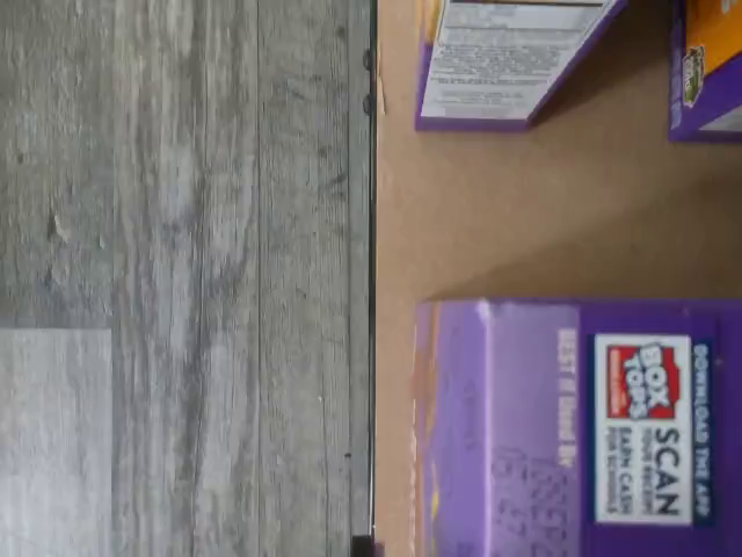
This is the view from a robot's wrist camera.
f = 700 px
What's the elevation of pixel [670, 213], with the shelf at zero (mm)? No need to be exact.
0mm
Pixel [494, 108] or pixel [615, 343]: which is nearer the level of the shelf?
pixel [494, 108]
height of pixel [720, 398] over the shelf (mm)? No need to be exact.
201mm
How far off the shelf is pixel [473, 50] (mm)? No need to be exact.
96mm
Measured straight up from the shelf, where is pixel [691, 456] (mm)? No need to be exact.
202mm
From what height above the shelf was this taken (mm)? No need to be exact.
296mm
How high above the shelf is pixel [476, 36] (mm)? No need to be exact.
106mm
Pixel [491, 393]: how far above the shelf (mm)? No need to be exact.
201mm
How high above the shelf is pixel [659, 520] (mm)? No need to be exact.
202mm
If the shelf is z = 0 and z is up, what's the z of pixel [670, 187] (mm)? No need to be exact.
0mm
